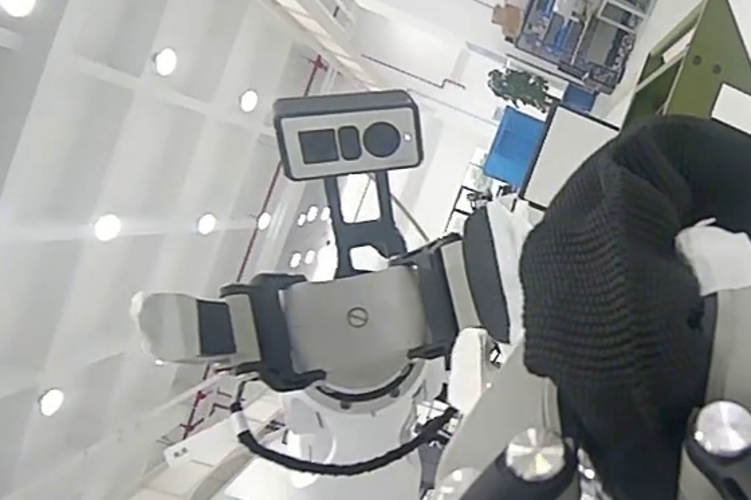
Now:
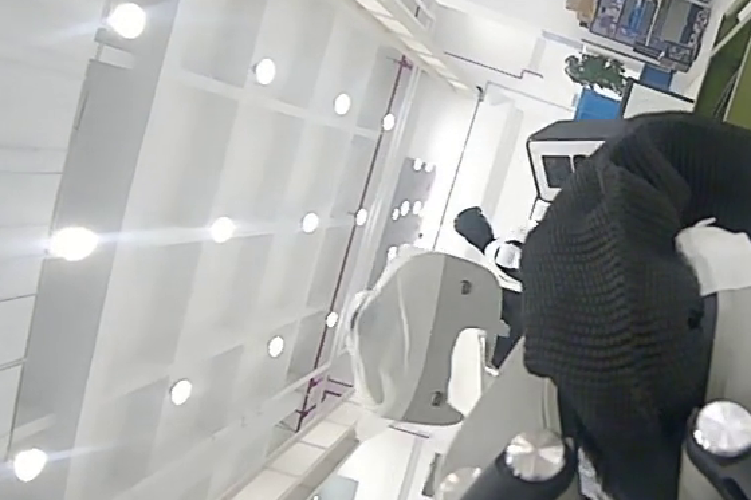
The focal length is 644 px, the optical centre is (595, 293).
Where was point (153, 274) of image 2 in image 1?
[27, 272]
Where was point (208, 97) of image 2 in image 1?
[100, 85]
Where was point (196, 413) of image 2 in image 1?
[68, 425]
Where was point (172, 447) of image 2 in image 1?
[41, 460]
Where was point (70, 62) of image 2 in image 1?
out of view
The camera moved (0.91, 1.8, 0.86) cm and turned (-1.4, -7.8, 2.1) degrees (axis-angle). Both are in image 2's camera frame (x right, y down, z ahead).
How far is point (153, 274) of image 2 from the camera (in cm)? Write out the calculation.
In image 1: (27, 272)
Lens distortion: too large to triangulate
Depth ≈ 439.9 cm
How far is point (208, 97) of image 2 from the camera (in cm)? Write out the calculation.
In image 1: (100, 85)
Lens distortion: too large to triangulate
Depth ≈ 442.7 cm
